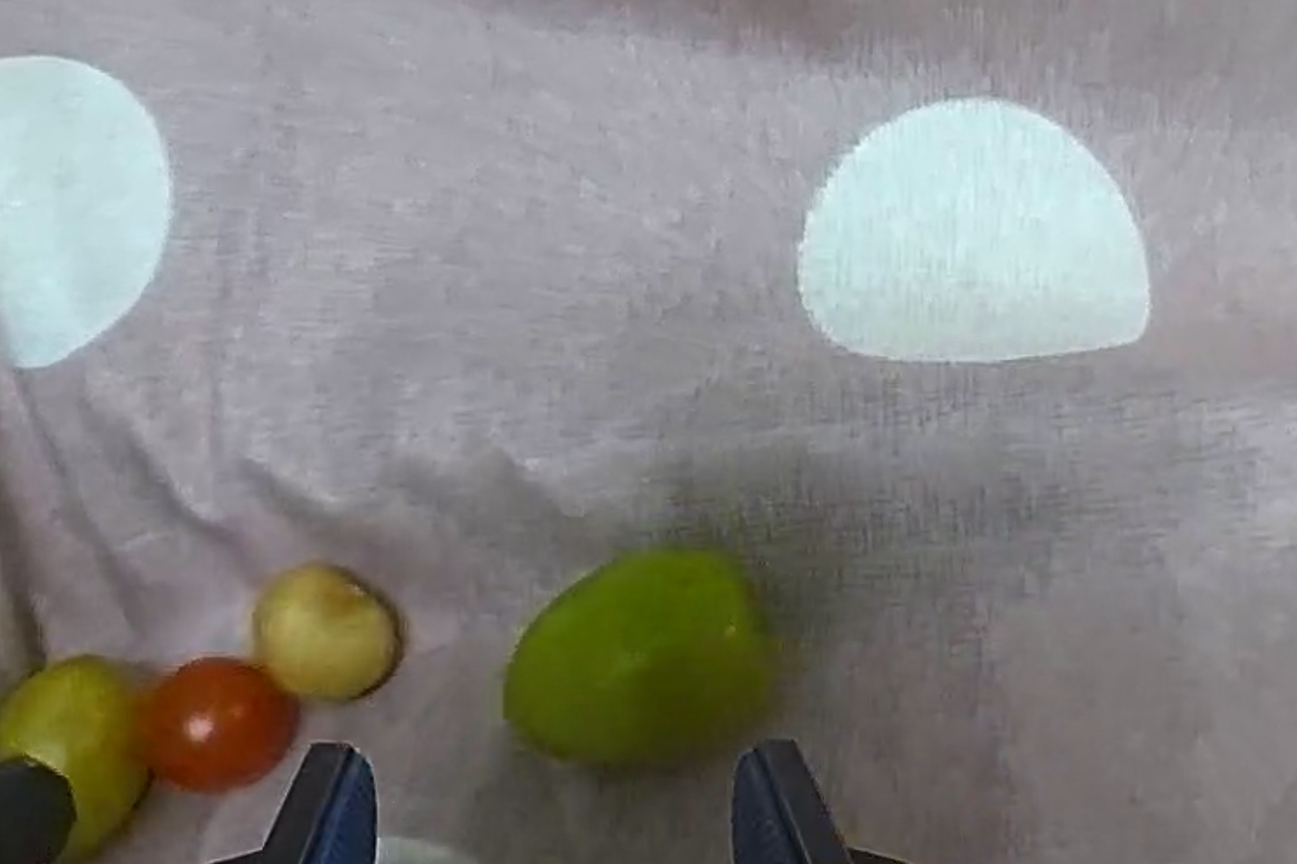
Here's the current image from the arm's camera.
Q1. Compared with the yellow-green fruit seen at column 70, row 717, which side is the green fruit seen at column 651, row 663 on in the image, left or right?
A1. Right

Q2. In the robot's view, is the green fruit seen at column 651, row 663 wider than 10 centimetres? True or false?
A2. False

